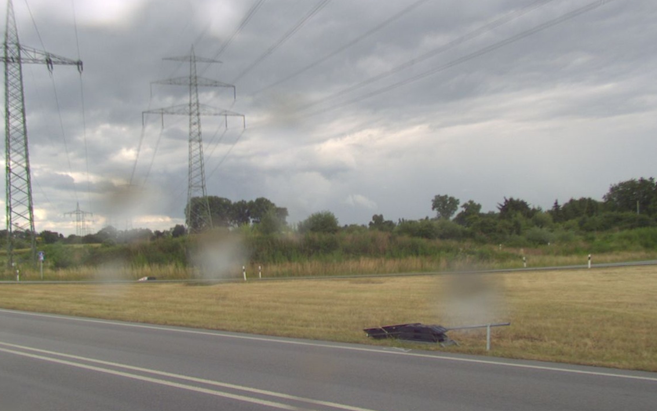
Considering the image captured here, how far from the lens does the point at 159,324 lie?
48.5ft

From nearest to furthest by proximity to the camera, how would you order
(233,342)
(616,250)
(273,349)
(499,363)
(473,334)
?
1. (499,363)
2. (273,349)
3. (233,342)
4. (473,334)
5. (616,250)

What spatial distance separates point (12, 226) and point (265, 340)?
65.6 m

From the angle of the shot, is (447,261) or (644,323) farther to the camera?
(447,261)

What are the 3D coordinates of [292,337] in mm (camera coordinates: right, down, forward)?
(-753, 2689, 11942)

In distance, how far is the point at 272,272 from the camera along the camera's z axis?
54213mm

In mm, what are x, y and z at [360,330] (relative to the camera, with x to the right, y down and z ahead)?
(756, 2915, 13832)

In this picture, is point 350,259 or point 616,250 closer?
point 350,259

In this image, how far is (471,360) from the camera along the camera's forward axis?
29.4 feet

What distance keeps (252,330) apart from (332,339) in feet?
9.01

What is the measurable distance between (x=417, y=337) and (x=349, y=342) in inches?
50.1

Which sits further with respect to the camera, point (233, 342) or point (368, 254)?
point (368, 254)

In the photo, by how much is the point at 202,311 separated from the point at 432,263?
41.7m

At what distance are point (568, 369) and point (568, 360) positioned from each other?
808mm

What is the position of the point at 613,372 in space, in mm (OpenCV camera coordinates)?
(3749, 2168, 7976)

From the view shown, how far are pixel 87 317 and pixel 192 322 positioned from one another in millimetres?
3502

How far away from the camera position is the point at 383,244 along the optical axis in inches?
2414

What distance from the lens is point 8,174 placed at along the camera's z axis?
6575cm

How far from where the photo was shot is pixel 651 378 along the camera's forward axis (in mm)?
7587

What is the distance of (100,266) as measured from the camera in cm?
5928

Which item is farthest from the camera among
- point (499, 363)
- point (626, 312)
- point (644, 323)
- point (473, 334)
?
point (626, 312)

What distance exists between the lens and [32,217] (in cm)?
6688

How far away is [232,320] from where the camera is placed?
53.5 ft
